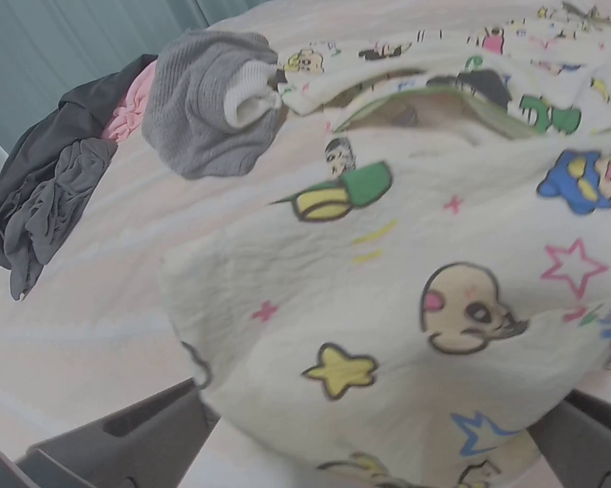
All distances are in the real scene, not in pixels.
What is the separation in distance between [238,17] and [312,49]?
86.3 cm

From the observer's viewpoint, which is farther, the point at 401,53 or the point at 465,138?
the point at 401,53

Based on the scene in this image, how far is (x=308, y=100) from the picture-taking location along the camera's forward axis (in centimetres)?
20.6

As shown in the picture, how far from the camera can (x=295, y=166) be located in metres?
0.181

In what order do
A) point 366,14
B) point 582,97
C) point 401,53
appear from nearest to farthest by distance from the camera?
point 582,97
point 401,53
point 366,14

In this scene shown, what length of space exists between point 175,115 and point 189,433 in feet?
0.680

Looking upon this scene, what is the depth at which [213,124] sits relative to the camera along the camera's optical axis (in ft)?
0.633

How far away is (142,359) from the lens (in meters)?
0.145

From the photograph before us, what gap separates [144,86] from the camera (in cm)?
40.0

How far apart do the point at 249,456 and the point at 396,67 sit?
242mm

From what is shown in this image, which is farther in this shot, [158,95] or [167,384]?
[158,95]

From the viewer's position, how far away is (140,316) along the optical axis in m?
0.164

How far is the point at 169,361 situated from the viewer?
137 millimetres

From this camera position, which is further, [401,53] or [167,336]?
[401,53]

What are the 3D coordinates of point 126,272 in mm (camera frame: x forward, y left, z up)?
(195, 138, -22)

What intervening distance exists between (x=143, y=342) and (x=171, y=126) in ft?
0.512

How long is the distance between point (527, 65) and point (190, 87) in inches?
10.47

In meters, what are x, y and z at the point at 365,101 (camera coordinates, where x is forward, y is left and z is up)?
(0.172, -0.039, 0.100)

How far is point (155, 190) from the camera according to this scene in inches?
9.54

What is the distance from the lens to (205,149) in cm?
20.6

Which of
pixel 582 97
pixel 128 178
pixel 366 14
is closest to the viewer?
pixel 582 97

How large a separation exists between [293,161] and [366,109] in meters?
0.061

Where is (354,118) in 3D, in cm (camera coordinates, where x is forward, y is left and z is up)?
(17.1, -3.1, 8.5)
